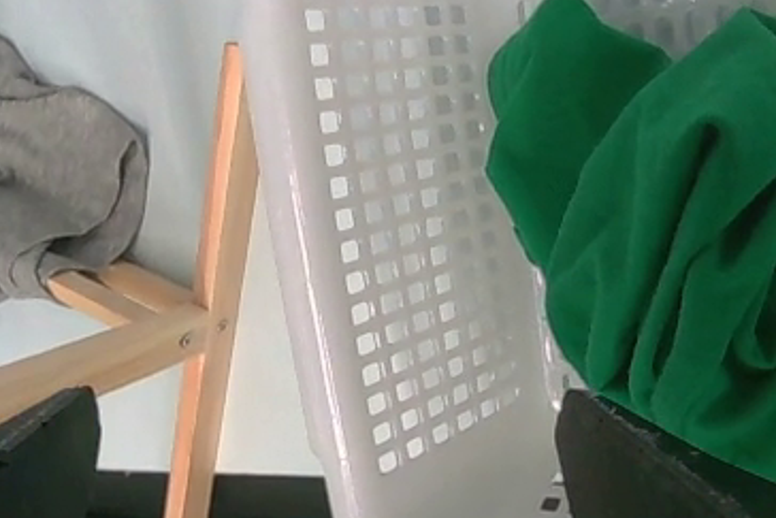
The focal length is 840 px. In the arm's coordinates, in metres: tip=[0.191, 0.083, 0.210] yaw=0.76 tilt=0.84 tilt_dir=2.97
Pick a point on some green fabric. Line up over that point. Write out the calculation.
Green fabric: pixel (762, 220)
Going straight down, the gripper lands at: (621, 240)
Error right in the image: about 0.060 m
Error up in the image: about 0.030 m
Image right, in the arm's axes = (cos(yaw), sin(yaw)) = (cos(0.76), sin(0.76)) = (0.725, 0.689)
Image up, in the arm's axes = (-sin(yaw), cos(yaw)) = (-0.689, 0.725)
Move = error right * image right + error up * image up = 0.060 * (0.725, 0.689) + 0.030 * (-0.689, 0.725) = (0.023, 0.063) m
New position = tip + move = (0.191, 0.083) + (0.023, 0.063) = (0.214, 0.146) m
Distance to move = sqrt(0.023^2 + 0.063^2) = 0.067 m
Lined up to begin with (within 0.02 m)? 0.067 >= 0.02, so no
